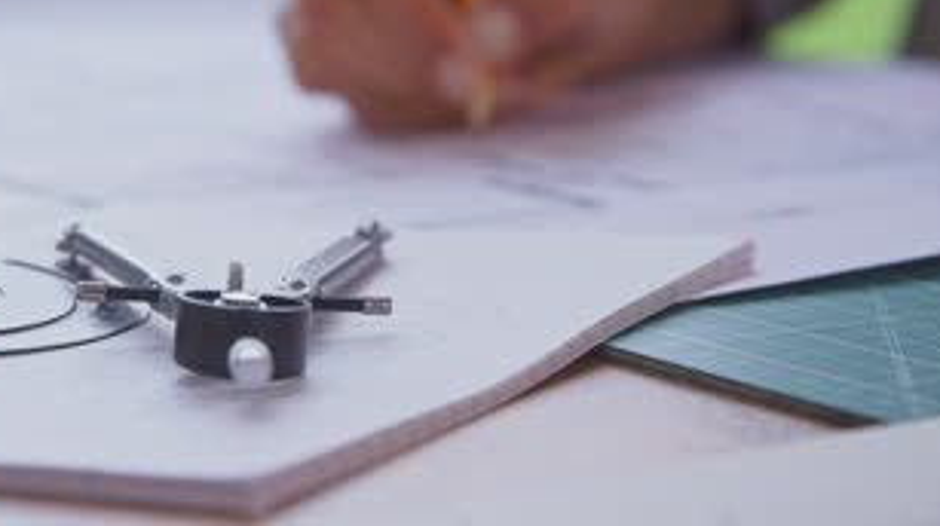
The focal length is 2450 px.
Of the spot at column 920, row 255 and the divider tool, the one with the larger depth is the spot at column 920, row 255.
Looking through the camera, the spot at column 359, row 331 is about 0.537 m away.
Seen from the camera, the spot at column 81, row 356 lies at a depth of 0.525 m.
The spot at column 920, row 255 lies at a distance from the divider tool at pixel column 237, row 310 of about 0.177 m.
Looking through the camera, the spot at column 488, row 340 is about 0.534 m away.
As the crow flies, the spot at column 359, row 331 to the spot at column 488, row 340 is 0.028 m.
